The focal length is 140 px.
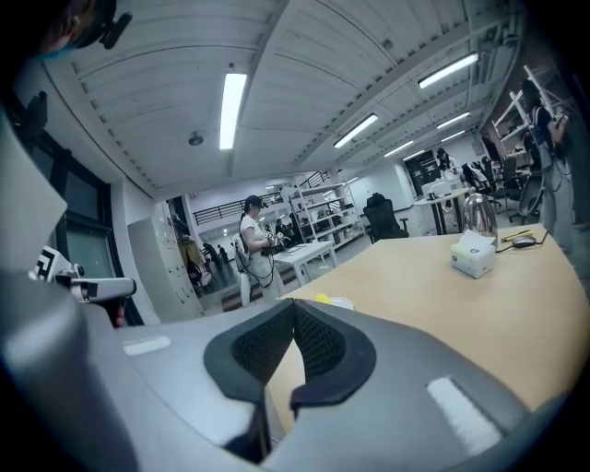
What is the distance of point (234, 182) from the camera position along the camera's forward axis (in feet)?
10.585

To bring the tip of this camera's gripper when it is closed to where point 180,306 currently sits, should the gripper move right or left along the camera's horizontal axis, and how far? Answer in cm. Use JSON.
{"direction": "left", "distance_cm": 148.9}

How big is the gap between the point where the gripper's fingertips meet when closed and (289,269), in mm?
3292

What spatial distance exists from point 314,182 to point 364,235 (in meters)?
2.631

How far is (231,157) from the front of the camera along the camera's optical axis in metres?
2.414

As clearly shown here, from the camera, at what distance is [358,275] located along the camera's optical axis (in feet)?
2.012

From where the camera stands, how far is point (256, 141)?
2.393 meters

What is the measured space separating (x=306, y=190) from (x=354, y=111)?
2061 mm

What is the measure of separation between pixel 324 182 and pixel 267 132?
315.7 cm

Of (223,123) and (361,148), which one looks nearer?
(223,123)

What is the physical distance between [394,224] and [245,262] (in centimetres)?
231.7

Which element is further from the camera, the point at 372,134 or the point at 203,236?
the point at 203,236

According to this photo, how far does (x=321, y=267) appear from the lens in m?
2.998

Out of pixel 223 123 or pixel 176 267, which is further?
pixel 176 267

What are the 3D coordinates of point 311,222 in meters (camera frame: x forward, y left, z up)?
(3.348, -0.373, 0.151)

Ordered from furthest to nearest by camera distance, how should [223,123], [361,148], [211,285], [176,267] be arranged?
[361,148]
[211,285]
[176,267]
[223,123]

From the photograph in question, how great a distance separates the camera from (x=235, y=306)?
2.206 meters

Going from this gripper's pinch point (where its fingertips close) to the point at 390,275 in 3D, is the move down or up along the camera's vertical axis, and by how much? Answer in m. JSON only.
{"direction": "down", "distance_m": 0.138}

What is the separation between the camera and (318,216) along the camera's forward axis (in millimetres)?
3691

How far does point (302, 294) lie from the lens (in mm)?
625

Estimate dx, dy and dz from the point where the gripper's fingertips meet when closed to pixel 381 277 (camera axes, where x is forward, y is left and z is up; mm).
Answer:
(407, -365, -150)

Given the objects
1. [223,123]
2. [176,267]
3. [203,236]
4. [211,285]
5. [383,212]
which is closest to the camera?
[223,123]

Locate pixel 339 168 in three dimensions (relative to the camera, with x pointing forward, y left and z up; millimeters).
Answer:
(4478, -1521, 2098)

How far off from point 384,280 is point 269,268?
1.263m

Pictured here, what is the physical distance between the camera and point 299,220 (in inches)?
153.79

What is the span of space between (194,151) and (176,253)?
70.72 inches

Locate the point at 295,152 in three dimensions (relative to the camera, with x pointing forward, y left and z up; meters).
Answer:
(3.340, 0.007, 1.975)
